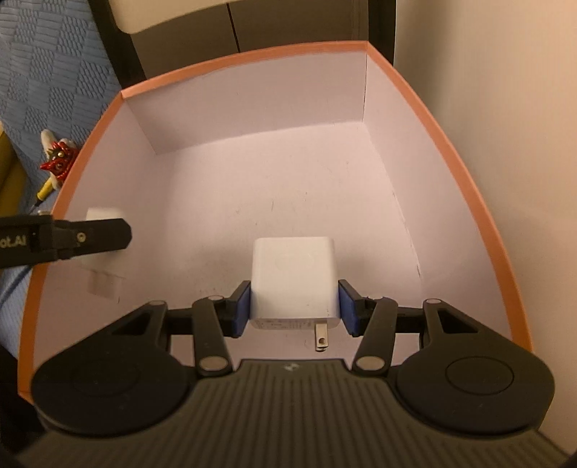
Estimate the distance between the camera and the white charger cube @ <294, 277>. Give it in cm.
I'd say 12.6 centimetres.
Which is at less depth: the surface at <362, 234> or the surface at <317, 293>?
The surface at <317, 293> is in front.
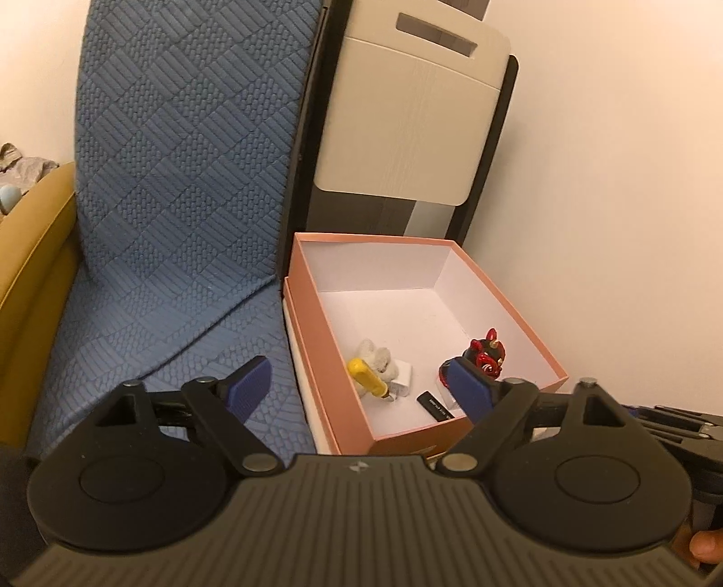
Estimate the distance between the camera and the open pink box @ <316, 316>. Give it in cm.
I'd say 41.1 centimetres.
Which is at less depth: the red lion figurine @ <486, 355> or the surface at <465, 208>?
The red lion figurine @ <486, 355> is in front.
